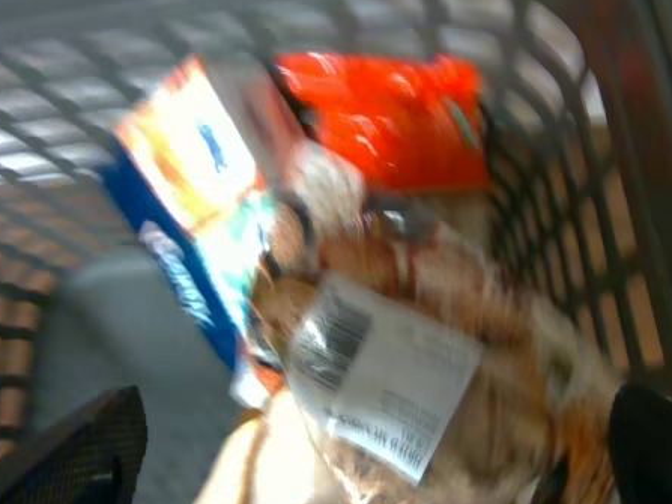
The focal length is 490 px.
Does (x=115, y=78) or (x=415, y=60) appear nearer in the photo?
(x=415, y=60)

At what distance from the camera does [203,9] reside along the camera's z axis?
198 mm

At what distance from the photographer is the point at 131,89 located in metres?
0.236

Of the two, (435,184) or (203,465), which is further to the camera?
(203,465)

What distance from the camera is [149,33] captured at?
0.689 ft

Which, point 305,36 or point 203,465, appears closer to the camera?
point 305,36

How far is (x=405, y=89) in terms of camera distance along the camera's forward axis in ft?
0.701

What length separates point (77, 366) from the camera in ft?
1.303

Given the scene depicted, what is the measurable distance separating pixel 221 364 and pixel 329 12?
27.0 centimetres

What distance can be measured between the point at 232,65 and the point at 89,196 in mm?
146

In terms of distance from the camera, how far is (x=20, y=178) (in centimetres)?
28.0

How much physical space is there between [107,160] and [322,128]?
128mm

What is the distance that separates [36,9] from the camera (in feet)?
0.630

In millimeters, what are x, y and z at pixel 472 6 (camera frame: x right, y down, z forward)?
(50, -90, 173)

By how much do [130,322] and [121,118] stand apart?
199 mm

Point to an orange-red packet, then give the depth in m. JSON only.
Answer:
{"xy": [387, 116], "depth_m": 0.218}

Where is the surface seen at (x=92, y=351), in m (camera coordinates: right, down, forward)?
(-0.188, 0.077, 0.398)

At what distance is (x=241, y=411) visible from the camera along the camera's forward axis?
36.2 cm
